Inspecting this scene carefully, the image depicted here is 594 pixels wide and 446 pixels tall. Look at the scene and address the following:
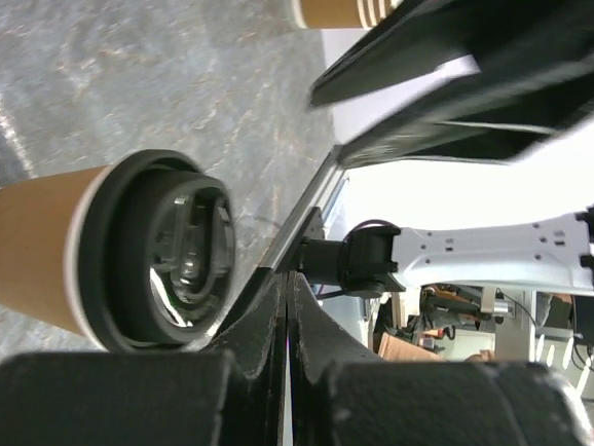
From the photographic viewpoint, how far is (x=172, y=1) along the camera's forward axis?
310 millimetres

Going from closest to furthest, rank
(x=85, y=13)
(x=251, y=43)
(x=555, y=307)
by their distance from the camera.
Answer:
1. (x=85, y=13)
2. (x=251, y=43)
3. (x=555, y=307)

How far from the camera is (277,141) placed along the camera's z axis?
50.5 cm

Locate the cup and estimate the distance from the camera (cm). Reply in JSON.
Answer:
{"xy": [33, 253], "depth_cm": 14.7}

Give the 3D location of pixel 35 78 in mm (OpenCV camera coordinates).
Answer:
(-139, -77, 212)

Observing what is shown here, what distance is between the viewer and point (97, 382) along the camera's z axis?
1.28 inches

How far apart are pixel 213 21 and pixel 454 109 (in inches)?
11.77

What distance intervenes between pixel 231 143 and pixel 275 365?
1.151ft

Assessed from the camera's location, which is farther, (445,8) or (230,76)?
(230,76)

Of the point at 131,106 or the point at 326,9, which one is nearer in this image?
the point at 131,106

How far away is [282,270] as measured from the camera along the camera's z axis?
1.715ft

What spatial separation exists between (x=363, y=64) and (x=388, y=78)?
2.0 cm

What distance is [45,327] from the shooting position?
0.221 meters

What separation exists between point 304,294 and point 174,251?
0.063 m

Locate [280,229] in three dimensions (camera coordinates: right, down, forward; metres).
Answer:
(-0.022, 0.009, 0.522)

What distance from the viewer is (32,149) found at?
211 millimetres

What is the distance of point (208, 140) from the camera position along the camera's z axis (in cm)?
36.3

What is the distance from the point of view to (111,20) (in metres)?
0.257
